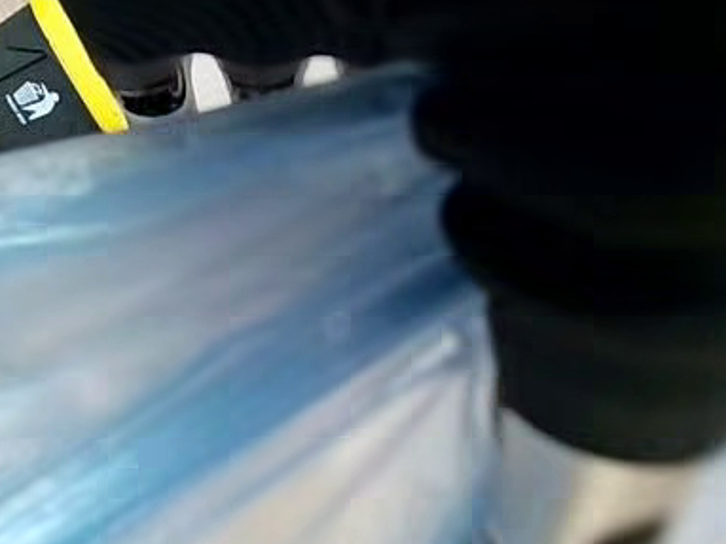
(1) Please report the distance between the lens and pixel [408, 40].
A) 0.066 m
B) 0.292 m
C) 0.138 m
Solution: A
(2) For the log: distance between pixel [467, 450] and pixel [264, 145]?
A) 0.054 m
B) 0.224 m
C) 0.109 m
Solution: C
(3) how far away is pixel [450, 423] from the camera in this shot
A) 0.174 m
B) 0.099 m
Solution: A
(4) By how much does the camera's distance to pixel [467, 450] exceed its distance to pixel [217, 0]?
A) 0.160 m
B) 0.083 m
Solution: B
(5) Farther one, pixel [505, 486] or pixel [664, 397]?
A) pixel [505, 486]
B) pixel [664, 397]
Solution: A
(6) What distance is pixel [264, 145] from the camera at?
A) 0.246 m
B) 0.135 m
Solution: B
